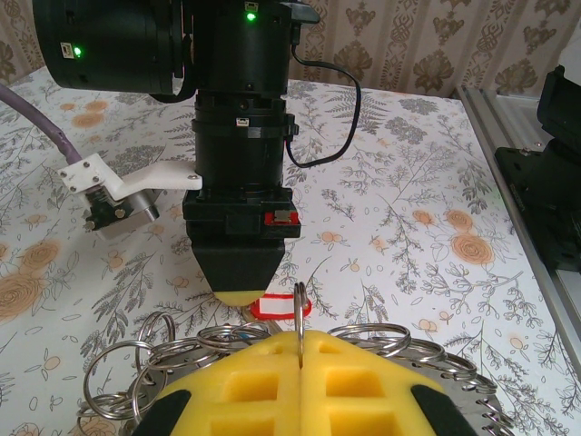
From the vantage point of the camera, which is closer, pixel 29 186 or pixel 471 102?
pixel 29 186

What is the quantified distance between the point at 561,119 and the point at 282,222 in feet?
0.966

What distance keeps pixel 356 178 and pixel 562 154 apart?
0.674 feet

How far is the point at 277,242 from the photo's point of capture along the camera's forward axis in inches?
9.19

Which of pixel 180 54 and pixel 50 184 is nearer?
pixel 180 54

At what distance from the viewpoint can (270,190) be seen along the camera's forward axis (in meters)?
0.216

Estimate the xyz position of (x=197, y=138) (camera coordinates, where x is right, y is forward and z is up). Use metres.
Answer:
(-0.056, 0.204, 0.046)

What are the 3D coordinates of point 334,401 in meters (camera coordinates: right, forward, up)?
(0.007, 0.060, -0.031)

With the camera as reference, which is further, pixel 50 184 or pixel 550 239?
pixel 50 184

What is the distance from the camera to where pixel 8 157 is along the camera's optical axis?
1.330ft

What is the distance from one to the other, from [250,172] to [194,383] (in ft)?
0.497

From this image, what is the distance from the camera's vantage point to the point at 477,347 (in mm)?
265

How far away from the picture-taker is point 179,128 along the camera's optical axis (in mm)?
472

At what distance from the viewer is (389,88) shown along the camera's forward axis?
0.647 m

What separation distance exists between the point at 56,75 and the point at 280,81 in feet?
0.371

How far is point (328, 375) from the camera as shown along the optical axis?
0.070 meters

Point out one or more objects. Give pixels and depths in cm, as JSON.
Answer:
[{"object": "red tag", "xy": [272, 308], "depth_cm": 28.0}, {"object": "aluminium rail", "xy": [508, 127], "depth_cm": 52.2}]

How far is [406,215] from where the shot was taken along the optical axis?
0.369m
